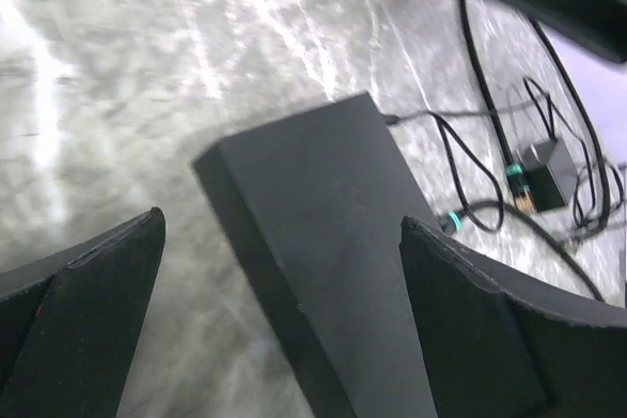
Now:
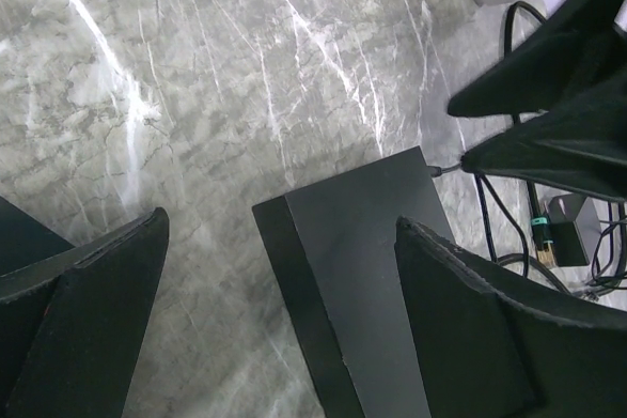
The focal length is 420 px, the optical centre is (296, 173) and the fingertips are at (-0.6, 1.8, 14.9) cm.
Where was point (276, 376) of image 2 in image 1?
[234, 337]
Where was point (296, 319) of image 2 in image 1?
[252, 277]
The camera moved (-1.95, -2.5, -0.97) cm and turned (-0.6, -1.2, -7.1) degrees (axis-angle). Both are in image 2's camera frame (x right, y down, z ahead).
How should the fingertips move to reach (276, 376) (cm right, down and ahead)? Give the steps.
Match in image 1: (234, 337)
Lens distortion: small
Corrected for the turn = (234, 337) rotated by (0.6, 1.2, 7.1) degrees = (224, 323)
Shift in y = 323 - 376 = -53 px
Pixels from centre = 323 - 173 = 150 px
Depth = (focal length * move down - pixels from centre * move ahead) / shift = (420 * (-2.5) - 150 * (-0.97)) / (-53) = (-1050 - (-145.5)) / (-53) = -904.5 / (-53) = 17.1 cm
Right of the camera = (x - centre x) * depth / focal length = (276 - 296) * 17.1 / 420 = -0.8 cm
Down from the camera = (y - centre y) * depth / focal length = (376 - 173) * 17.1 / 420 = 8.3 cm
From the fingertips = (right, down, depth) - fingertips = (-0.8, 8.3, 17.1) - (-0.6, 1.8, 14.9) = (-0.2, 6.5, 2.2) cm
Is that point where the fingertips would close? no
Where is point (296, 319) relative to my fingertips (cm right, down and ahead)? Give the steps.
Match in image 1: (252, 277)
Lens distortion: small
Corrected for the turn = (252, 277) rotated by (0.6, 1.2, 7.1) degrees = (249, 266)
Shift in y = 266 - 319 = -53 px
Pixels from centre = 266 - 173 = 93 px
Depth = (focal length * move down - pixels from centre * move ahead) / shift = (420 * (-2.5) - 93 * (-0.97)) / (-53) = (-1050 - (-90.21)) / (-53) = -959.79 / (-53) = 18.1 cm
Right of the camera = (x - centre x) * depth / focal length = (296 - 296) * 18.1 / 420 = 0.0 cm
Down from the camera = (y - centre y) * depth / focal length = (319 - 173) * 18.1 / 420 = 6.3 cm
From the fingertips = (right, down, depth) - fingertips = (0.0, 6.3, 18.1) - (-0.6, 1.8, 14.9) = (0.6, 4.5, 3.2) cm
Is that point where the fingertips would close? no
